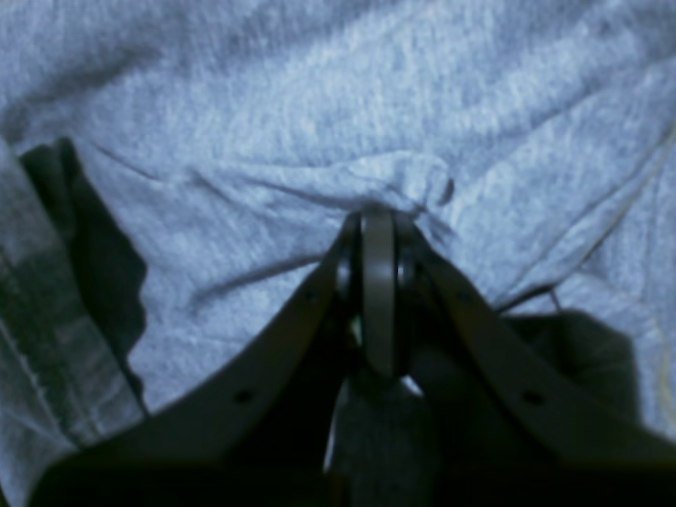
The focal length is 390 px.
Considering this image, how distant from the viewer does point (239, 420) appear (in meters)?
0.06

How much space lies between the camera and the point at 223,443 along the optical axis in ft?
0.17

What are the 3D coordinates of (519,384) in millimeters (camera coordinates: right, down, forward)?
(28, 20, 57)

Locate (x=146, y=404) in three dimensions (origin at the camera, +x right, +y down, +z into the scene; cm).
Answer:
(-6.1, 4.9, 13.2)

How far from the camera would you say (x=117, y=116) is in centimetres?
12.4

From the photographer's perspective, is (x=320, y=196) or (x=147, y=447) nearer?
(x=147, y=447)

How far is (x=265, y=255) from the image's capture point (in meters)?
0.12

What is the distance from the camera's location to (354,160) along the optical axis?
111 mm

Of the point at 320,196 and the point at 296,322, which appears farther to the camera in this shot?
the point at 320,196

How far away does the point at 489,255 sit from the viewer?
0.336ft

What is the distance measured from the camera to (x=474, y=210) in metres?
0.10

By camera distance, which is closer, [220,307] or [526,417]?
[526,417]

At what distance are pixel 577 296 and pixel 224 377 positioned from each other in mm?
95

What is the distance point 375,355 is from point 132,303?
8.5 centimetres

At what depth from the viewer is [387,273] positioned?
0.295ft

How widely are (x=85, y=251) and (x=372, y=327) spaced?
99 millimetres

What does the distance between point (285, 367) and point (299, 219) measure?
5.7cm

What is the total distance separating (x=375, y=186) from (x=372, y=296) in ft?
0.11

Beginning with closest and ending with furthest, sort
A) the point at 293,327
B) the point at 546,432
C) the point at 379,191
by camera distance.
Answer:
1. the point at 546,432
2. the point at 293,327
3. the point at 379,191

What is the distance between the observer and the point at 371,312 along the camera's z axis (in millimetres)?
92

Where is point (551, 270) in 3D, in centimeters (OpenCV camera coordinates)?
(6.0, 0.5, 10.2)

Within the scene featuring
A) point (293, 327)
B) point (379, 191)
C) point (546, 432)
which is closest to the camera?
point (546, 432)

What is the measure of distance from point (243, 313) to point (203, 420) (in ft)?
0.23
